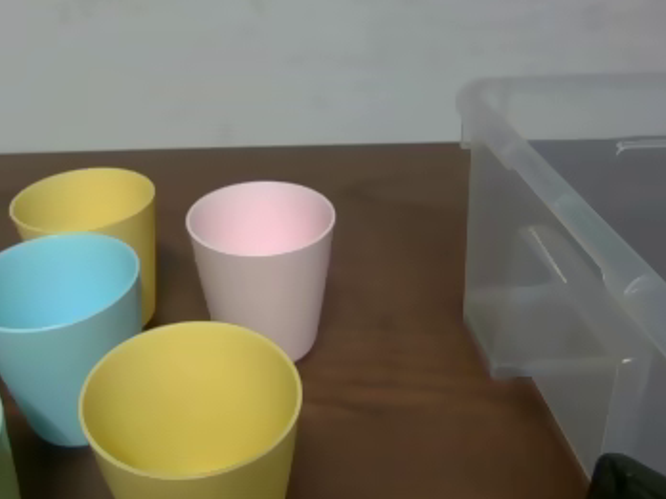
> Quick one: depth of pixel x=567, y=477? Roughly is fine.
Around 0.29 meters.
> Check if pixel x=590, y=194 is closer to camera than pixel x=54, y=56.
Yes.
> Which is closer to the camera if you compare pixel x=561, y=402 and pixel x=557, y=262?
Closer: pixel x=557, y=262
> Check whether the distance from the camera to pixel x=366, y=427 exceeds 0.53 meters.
No.
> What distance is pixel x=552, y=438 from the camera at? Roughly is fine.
I'd estimate 0.31 meters.
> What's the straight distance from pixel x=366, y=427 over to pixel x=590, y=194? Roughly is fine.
0.19 meters or so.
